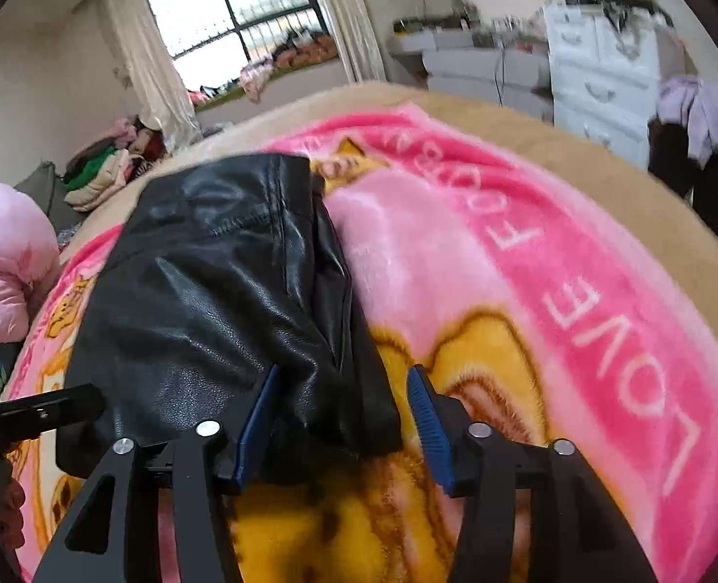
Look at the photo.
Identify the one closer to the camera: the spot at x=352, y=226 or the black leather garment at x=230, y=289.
the black leather garment at x=230, y=289
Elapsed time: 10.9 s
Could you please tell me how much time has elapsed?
The elapsed time is 10.9 s.
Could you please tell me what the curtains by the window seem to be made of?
Fabric
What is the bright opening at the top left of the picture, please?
A window
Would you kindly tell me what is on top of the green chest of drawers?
The chest of drawers is actually white, and there are some dark items on top of it.
